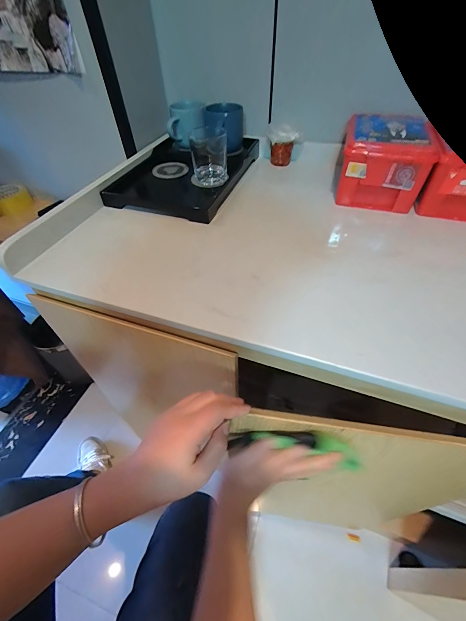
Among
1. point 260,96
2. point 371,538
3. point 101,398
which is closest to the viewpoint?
point 371,538

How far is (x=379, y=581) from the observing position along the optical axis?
0.721m

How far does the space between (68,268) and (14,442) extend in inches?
39.88

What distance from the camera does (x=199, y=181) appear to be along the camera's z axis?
587 mm

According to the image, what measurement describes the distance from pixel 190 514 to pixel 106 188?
0.611m

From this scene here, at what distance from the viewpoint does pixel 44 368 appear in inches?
45.82

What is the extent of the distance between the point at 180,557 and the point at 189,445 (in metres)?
0.296

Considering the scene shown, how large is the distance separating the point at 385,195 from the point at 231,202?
28.0 cm

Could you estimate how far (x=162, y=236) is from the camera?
0.490 metres

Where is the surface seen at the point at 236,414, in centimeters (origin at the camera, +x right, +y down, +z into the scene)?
(0.3, 10.9, 29.6)

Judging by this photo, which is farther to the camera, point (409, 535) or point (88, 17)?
point (409, 535)

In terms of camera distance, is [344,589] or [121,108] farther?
[344,589]

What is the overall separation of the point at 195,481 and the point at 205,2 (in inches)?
40.60

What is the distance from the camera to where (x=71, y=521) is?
259 millimetres

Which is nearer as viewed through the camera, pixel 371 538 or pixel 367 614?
pixel 367 614

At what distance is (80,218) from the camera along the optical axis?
1.689ft

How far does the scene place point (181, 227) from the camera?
0.493 m

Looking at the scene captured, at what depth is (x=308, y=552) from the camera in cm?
79.6

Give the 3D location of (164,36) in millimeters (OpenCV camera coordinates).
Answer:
(-167, -674, 693)

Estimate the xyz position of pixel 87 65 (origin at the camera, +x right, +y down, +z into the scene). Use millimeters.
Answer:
(-343, -576, 664)

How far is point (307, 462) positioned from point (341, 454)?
4.1cm

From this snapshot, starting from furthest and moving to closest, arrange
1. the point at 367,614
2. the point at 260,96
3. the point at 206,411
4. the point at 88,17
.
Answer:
the point at 260,96
the point at 367,614
the point at 88,17
the point at 206,411

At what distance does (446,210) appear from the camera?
48.9cm
